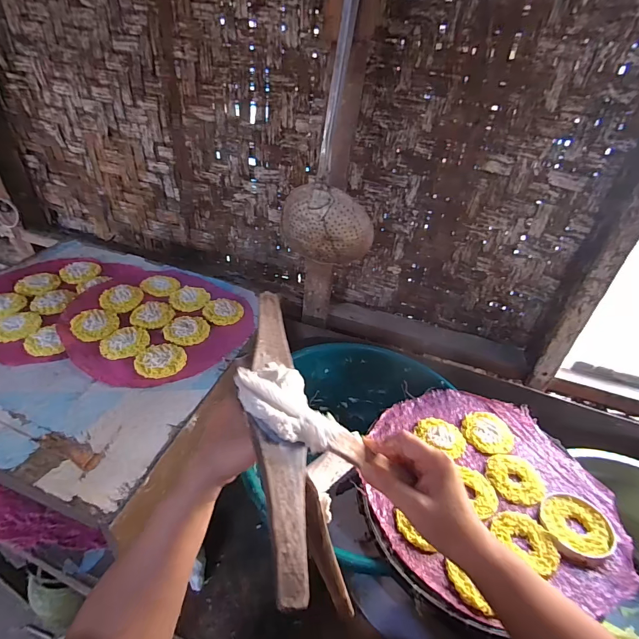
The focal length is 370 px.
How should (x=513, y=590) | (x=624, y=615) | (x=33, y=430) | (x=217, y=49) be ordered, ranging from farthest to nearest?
(x=217, y=49) > (x=624, y=615) > (x=33, y=430) > (x=513, y=590)

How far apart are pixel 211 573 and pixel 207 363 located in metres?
0.336

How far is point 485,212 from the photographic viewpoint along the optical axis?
31.33 inches

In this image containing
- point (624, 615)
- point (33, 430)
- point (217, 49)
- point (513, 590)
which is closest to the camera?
point (513, 590)

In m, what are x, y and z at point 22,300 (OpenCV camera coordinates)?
(-0.589, -0.037, 0.707)

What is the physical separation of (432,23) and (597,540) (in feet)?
2.729

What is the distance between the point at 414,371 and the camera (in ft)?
2.590

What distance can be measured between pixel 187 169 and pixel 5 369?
60.0 cm

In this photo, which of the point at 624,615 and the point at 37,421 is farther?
the point at 624,615

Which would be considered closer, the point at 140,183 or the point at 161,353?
the point at 161,353

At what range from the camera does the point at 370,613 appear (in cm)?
57.2

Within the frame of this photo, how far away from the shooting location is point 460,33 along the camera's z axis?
25.81 inches

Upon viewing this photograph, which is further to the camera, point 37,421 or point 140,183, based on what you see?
point 140,183

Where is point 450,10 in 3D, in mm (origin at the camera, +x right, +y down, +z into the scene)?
(217, -516, 644)

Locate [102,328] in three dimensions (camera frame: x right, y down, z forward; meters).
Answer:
(-0.400, 0.018, 0.662)

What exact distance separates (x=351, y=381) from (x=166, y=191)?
69.5 centimetres

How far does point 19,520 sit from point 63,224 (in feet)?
3.191

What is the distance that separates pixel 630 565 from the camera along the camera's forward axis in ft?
1.575

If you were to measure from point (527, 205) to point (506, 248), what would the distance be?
0.095 m

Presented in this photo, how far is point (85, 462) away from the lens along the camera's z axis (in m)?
0.465

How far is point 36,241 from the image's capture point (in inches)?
46.80

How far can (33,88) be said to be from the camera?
916mm

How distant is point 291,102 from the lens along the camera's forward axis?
2.515 feet
